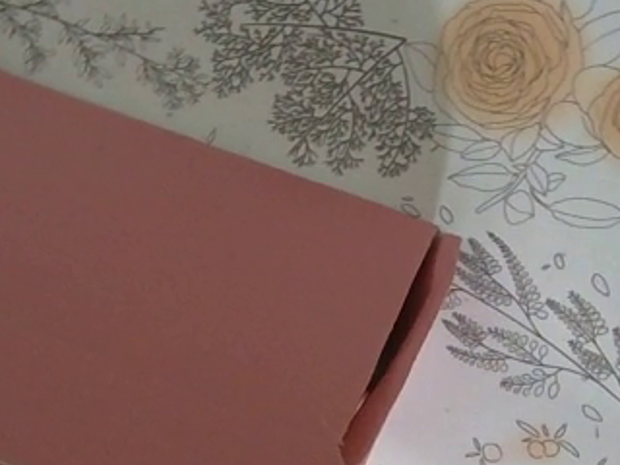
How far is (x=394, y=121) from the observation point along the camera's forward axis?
225mm

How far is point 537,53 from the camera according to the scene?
0.216m

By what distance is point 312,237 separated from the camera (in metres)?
0.179

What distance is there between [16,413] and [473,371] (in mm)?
154

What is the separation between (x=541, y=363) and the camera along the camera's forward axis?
21.6 centimetres

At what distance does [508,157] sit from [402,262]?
5.9 cm

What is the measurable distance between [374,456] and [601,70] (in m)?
0.129

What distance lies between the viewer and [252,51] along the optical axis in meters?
0.233

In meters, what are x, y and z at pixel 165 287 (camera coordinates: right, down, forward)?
(-0.026, 0.010, 0.135)

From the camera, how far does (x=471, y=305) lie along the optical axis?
22.0 cm

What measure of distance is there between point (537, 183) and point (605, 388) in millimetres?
62

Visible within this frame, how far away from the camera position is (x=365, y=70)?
0.743 ft

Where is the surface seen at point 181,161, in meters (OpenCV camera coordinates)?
(-0.035, -0.019, 0.207)

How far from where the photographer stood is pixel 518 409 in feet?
0.714

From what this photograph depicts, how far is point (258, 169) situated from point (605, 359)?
11.4cm

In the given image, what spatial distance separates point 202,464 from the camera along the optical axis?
0.092 meters

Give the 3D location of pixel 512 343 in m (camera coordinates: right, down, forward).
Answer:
(0.059, 0.032, 0.218)

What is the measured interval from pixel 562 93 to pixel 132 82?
130 millimetres
